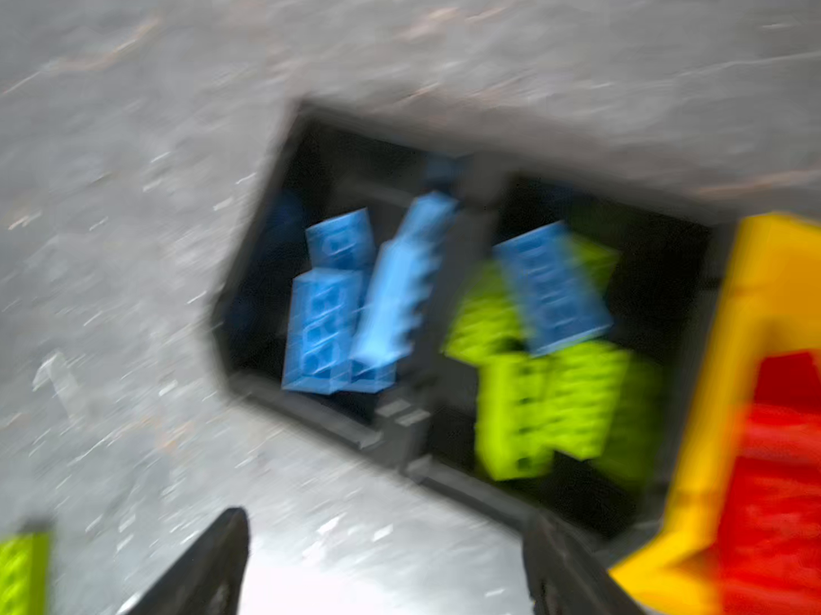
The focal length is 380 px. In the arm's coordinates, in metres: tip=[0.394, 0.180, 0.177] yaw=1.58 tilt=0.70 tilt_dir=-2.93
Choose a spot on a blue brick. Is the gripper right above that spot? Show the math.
Blue brick: at (326, 297)
Spot straight below the gripper: (419, 457)
Error right in the picture ≈ -0.056 m
Error up in the picture ≈ 0.087 m
Picture right, in the arm's axes = (cos(yaw), sin(yaw)) = (cos(1.58), sin(1.58)) = (-0.009, 1.000)
Picture up, in the arm's axes = (-sin(yaw), cos(yaw)) = (-1.000, -0.009)
Move = error right × picture right + error up × picture up = -0.056 × (-0.009, 1.000) + 0.087 × (-1.000, -0.009) = (-0.086, -0.057) m
Target = tip + move = (0.394, 0.180) + (-0.086, -0.057) = (0.308, 0.123) m
Length of the move = √((-0.086)² + (-0.057)²) = 0.103 m
Lined up (within 0.02 m)? 0.103 ≥ 0.02, so no
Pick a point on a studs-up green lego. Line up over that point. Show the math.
Studs-up green lego: at (17, 559)
Spot straight below the gripper: (419, 457)
Error right in the picture ≈ -0.290 m
Error up in the picture ≈ -0.074 m
Picture right, in the arm's axes = (cos(yaw), sin(yaw)) = (cos(1.58), sin(1.58)) = (-0.009, 1.000)
Picture up, in the arm's axes = (-sin(yaw), cos(yaw)) = (-1.000, -0.009)
Move = error right × picture right + error up × picture up = -0.290 × (-0.009, 1.000) + (-0.074) × (-1.000, -0.009) = (0.077, -0.289) m
Target = tip + move = (0.394, 0.180) + (0.077, -0.289) = (0.471, -0.109) m
Length of the move = √(0.077² + (-0.289)²) = 0.299 m
Lined up already (within 0.02 m)? 0.299 ≥ 0.02, so no
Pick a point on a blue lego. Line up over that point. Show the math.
Blue lego: at (563, 311)
Spot straight below the gripper: (419, 457)
Error right in the picture ≈ 0.081 m
Error up in the picture ≈ 0.073 m
Picture right, in the arm's axes = (cos(yaw), sin(yaw)) = (cos(1.58), sin(1.58)) = (-0.009, 1.000)
Picture up, in the arm's axes = (-sin(yaw), cos(yaw)) = (-1.000, -0.009)
Move = error right × picture right + error up × picture up = 0.081 × (-0.009, 1.000) + 0.073 × (-1.000, -0.009) = (-0.074, 0.080) m
Target = tip + move = (0.394, 0.180) + (-0.074, 0.080) = (0.320, 0.260) m
Length of the move = √((-0.074)² + 0.080²) = 0.109 m
Lined up already (within 0.02 m)? 0.109 ≥ 0.02, so no
